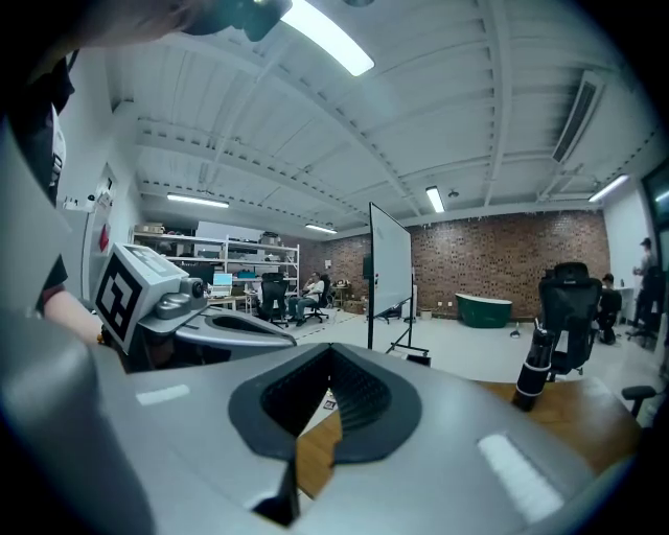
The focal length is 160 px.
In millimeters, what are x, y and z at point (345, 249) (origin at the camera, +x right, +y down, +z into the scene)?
(401, -532, 5236)

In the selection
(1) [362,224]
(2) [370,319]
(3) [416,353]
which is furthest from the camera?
(1) [362,224]

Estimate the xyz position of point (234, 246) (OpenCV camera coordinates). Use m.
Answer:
(-2.463, -0.475, 3.560)

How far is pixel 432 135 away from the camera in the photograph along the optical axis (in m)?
1.532

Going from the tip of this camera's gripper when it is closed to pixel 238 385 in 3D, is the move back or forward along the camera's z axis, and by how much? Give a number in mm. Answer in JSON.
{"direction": "back", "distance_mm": 58}

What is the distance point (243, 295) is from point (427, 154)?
443.3 cm

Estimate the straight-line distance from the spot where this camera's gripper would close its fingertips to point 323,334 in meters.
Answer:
3.040

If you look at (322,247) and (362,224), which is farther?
(322,247)

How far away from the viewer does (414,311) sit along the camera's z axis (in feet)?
11.946

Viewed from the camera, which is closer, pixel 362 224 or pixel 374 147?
pixel 374 147

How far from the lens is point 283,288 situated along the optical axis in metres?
3.070

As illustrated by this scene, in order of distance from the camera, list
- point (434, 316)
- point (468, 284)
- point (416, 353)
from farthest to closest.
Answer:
point (434, 316)
point (468, 284)
point (416, 353)

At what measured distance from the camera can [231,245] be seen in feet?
11.202

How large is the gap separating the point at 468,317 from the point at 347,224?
4.246 m

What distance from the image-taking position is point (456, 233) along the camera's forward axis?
332.7 centimetres

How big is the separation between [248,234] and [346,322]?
13.407 feet

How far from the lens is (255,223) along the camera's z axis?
4142 mm

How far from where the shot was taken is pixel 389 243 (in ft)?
4.630

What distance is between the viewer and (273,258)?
4.385 meters

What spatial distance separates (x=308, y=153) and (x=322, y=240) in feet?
12.810

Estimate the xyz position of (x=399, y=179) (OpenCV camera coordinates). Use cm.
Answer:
(125.4, -162.5, 264.4)

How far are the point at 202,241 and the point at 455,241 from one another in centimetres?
595.5

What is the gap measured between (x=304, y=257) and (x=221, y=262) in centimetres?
350.4

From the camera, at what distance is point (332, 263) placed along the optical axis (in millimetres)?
5557

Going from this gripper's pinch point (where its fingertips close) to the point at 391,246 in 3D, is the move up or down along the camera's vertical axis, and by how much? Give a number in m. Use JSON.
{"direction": "up", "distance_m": 0.234}

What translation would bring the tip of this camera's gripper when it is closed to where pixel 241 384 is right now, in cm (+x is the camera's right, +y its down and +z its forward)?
(-3.0, -0.4, -5.6)

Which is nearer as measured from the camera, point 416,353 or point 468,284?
point 416,353
